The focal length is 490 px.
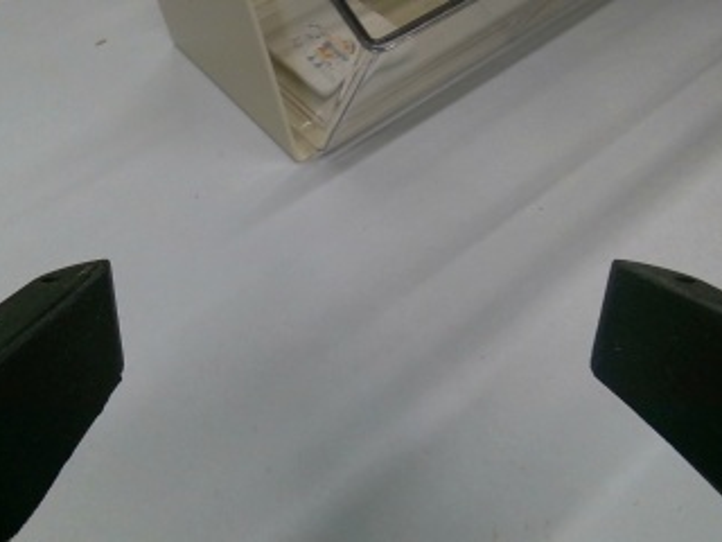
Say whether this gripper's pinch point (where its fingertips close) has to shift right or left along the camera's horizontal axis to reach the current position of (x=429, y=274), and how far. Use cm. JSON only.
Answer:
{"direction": "right", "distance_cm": 2.5}

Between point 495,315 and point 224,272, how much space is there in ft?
0.341

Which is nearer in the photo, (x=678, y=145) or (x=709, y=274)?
(x=709, y=274)

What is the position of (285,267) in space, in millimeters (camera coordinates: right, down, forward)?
(-30, -1, 192)

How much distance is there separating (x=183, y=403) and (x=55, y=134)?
16.5cm

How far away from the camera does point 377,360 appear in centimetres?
17.2

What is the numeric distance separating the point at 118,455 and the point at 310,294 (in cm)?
8.6

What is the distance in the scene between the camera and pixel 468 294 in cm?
18.5

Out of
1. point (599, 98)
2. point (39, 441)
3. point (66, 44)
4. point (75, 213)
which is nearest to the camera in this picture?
point (39, 441)

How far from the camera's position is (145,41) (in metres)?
0.273

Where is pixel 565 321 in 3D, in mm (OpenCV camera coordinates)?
(71, 18, 179)

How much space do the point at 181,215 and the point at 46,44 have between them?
0.171 m

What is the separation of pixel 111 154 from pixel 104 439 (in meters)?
0.137

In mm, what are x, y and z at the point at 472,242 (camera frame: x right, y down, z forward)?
(43, -11, 196)

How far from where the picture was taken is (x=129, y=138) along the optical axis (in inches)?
9.15

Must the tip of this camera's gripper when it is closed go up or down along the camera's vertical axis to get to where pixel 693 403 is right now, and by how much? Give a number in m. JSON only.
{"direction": "down", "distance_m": 0.018}

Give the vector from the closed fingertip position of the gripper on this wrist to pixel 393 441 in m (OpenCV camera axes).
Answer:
(0.010, 0.053, 0.046)

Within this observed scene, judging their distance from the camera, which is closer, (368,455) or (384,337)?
(368,455)

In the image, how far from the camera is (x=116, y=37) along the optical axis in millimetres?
277

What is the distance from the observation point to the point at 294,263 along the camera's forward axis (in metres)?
0.193

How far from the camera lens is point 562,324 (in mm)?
178

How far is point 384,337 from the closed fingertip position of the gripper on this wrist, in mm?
68

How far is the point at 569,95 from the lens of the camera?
0.781 feet

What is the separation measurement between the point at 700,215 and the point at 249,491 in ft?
0.645

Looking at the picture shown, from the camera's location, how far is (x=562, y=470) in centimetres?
15.4

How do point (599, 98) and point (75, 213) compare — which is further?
point (599, 98)

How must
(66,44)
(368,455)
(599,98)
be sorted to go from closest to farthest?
(368,455)
(599,98)
(66,44)
